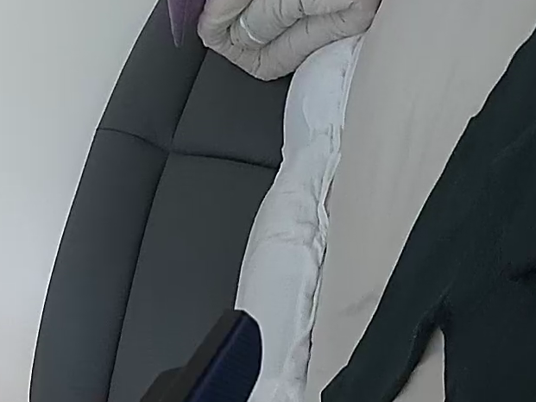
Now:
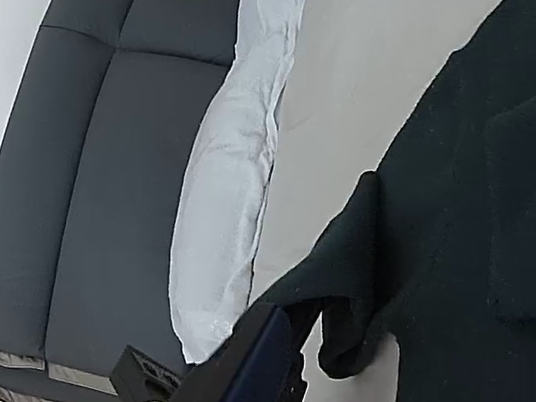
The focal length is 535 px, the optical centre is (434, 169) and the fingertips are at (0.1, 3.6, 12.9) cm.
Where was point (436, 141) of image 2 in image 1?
[460, 186]
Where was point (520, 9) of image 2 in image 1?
[514, 76]
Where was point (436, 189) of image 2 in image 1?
[461, 218]
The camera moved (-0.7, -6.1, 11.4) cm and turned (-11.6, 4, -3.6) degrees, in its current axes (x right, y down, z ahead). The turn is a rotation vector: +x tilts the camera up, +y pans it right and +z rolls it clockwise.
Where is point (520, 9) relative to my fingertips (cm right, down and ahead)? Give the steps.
Same point in image 1: (514, 76)
Lens distortion: too large to triangulate
Depth ≈ 27.3 cm
Right of the camera ≈ 4.6 cm
Down from the camera ≈ -8.5 cm
Offset = (right, down, depth) - fingertips = (4.6, -8.5, 27.3) - (0.1, 3.6, 12.9) = (4.5, -12.1, 14.4) cm
Between the fingers? no
